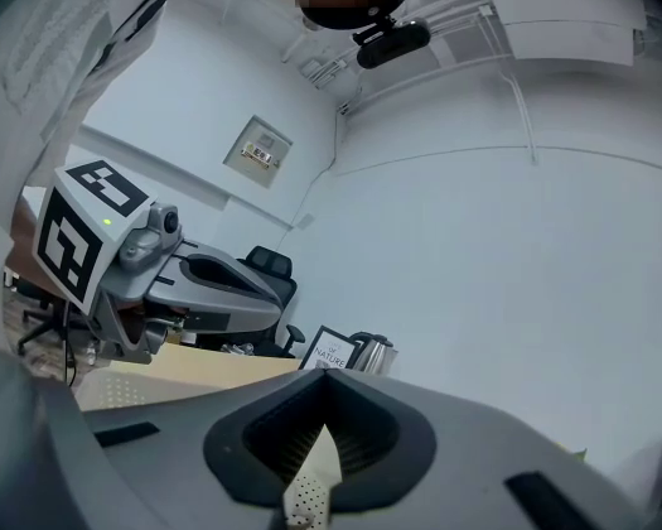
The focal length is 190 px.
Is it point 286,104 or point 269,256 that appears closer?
point 269,256

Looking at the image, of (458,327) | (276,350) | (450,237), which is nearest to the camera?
(458,327)

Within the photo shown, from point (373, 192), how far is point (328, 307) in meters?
0.888

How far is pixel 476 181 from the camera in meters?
0.839

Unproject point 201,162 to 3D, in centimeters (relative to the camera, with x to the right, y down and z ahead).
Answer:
(-100.1, -82.6, 122.6)

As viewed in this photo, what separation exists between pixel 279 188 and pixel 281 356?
141.8 cm

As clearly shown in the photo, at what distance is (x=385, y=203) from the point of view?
1.242 meters

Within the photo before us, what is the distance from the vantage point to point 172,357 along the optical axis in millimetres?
332

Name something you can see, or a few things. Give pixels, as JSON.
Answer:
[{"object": "basket", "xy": [305, 506]}]

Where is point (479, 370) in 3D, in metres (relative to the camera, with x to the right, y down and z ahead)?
(0.592, 0.400, 0.581)

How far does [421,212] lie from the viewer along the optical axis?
102.4 centimetres

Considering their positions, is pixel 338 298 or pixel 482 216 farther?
pixel 338 298

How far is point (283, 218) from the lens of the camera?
172.9 centimetres

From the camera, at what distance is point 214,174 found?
4.304ft

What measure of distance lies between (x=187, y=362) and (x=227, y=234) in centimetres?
134.7

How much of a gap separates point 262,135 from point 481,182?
1.693m

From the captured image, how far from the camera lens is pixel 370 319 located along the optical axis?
3.362 feet

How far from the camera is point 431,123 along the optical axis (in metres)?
1.153
